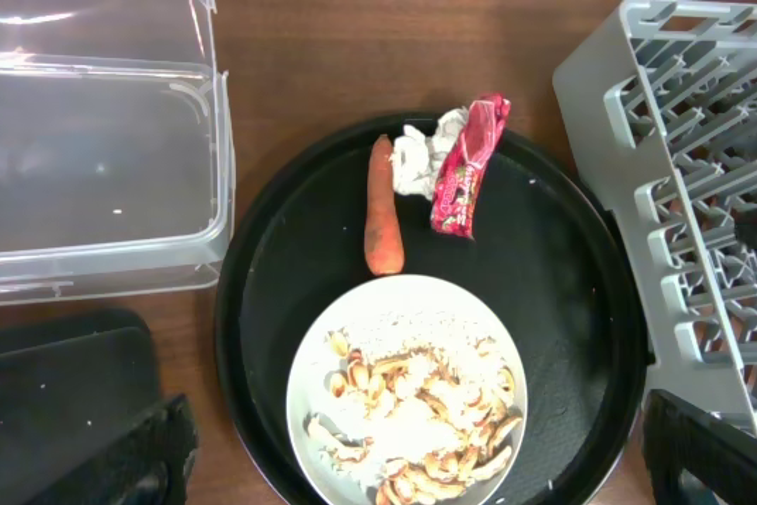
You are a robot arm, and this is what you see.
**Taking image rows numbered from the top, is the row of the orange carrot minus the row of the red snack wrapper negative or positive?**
positive

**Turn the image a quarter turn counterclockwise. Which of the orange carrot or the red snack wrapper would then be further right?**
the orange carrot

